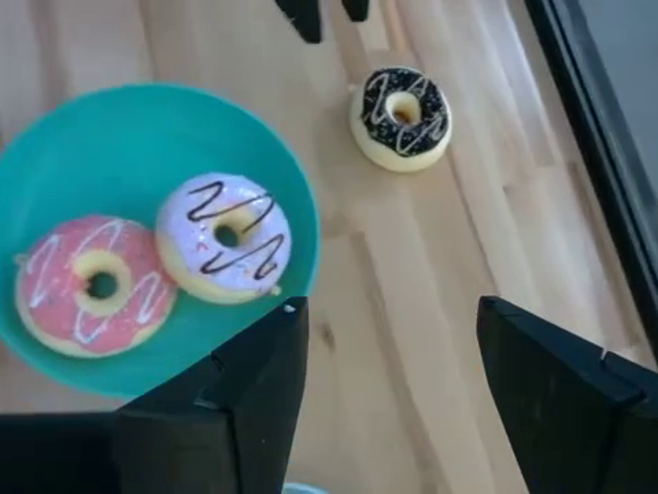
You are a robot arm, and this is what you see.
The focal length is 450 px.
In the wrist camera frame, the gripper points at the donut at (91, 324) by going down.
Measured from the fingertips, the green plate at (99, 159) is 267 millimetres away.
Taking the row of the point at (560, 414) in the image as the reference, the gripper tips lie above it.
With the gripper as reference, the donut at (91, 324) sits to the left.
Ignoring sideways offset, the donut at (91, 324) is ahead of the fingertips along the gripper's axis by 120 millimetres.
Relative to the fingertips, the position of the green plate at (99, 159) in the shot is higher.
